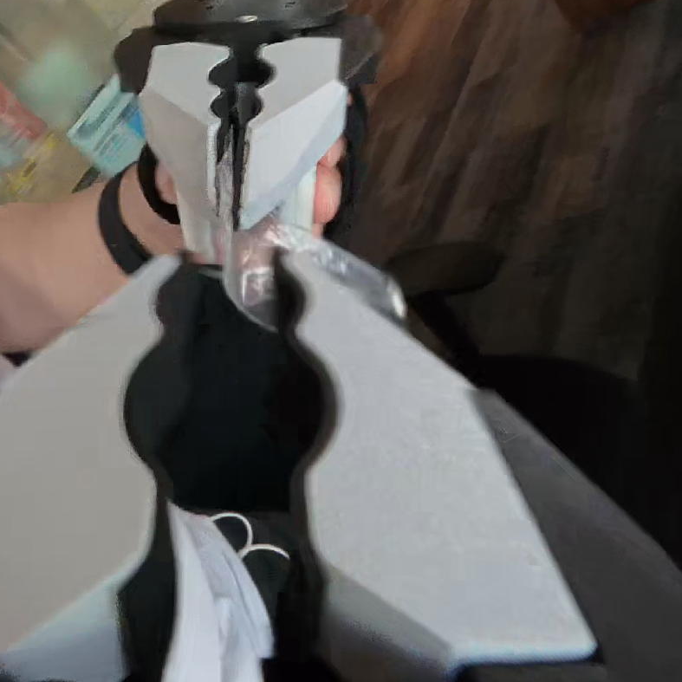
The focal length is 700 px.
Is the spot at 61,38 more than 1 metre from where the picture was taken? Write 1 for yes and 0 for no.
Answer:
1
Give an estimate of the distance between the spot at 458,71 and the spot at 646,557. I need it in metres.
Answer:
Around 3.24 metres
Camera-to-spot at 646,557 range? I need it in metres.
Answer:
Around 0.08 metres
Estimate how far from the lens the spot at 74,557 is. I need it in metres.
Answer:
Around 0.07 metres
